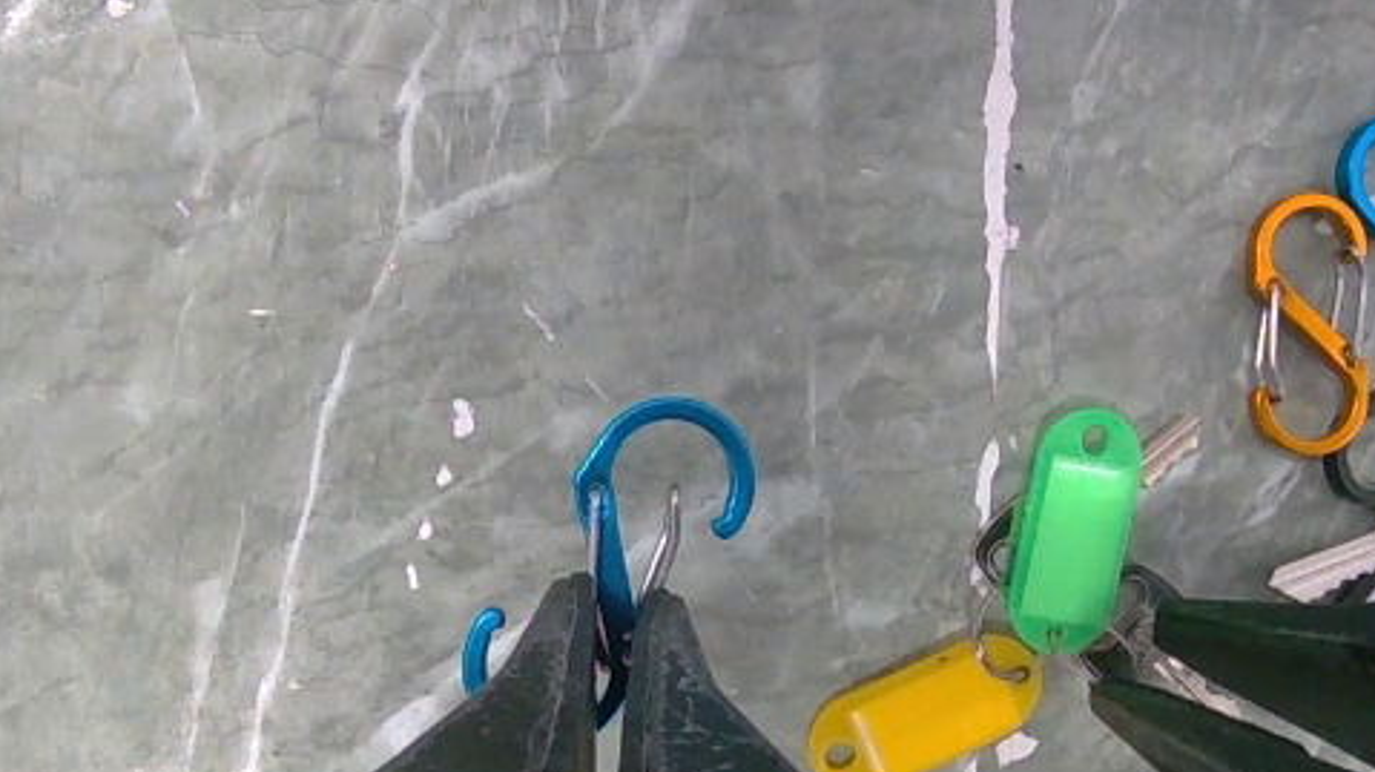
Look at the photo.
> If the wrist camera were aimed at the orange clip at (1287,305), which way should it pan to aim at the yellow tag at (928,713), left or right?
Left
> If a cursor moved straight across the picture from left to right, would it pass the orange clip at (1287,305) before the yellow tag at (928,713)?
No
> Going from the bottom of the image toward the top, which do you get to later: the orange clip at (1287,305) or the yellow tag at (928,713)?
The orange clip
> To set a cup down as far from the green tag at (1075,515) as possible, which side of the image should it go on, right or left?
Left
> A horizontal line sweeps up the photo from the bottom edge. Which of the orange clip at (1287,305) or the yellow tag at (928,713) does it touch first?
The yellow tag
